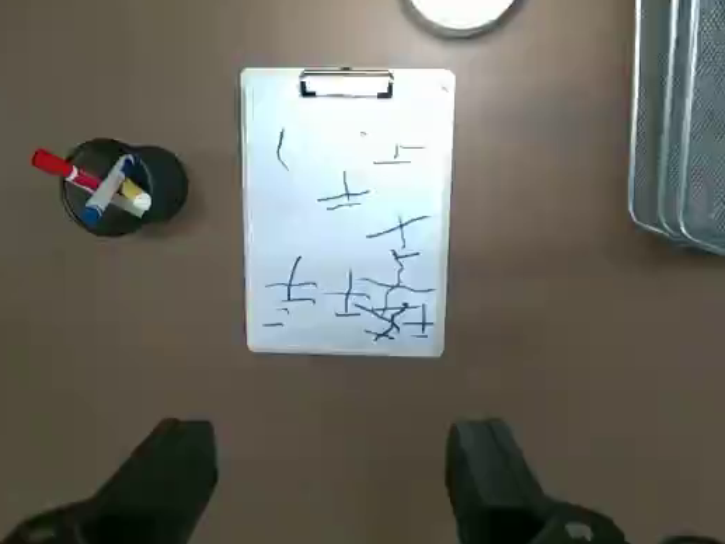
depth of the spot at pixel column 525, row 51
A: 0.350m
B: 0.542m
Answer:
B: 0.542m
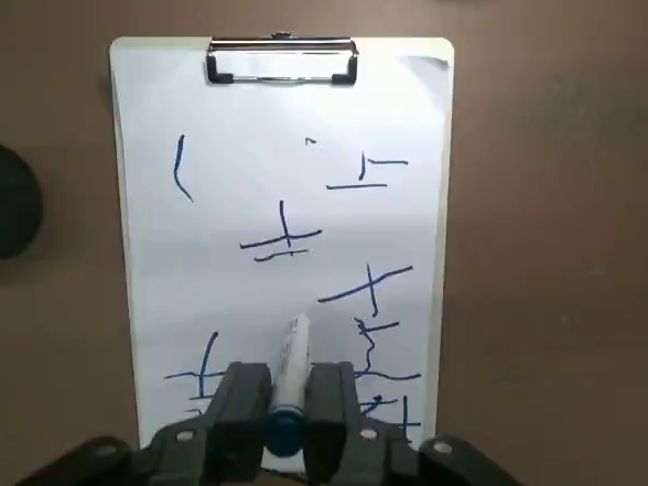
depth of the spot at pixel column 444, row 315
A: 0.440m
B: 0.306m
C: 0.634m
Answer:
B: 0.306m
